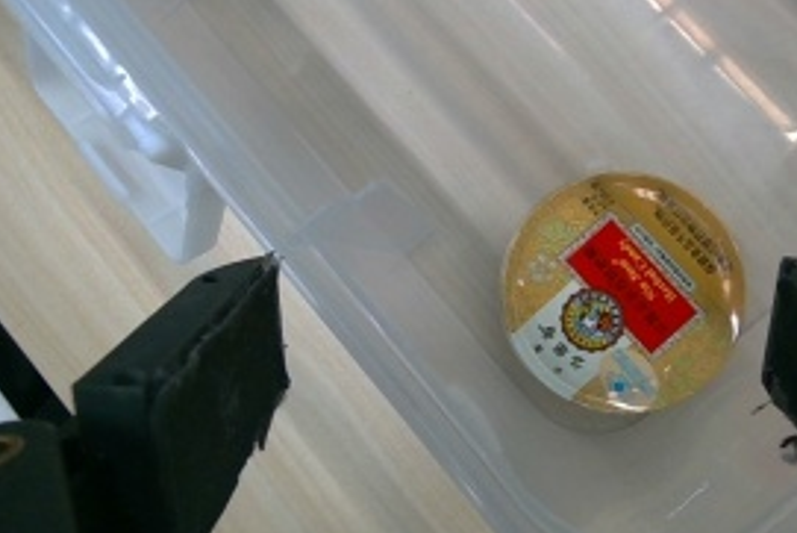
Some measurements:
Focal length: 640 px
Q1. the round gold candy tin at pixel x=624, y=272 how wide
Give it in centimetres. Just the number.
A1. 6.6

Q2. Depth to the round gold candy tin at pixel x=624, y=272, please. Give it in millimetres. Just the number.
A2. 179

